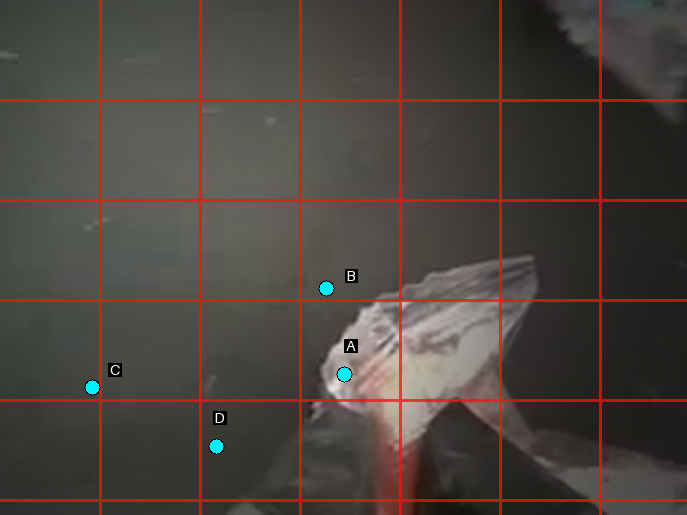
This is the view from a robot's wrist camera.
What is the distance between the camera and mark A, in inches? 4.9
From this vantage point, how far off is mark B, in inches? 5.1
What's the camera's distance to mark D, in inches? 4.9
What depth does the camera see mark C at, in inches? 4.7
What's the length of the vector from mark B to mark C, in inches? 1.4
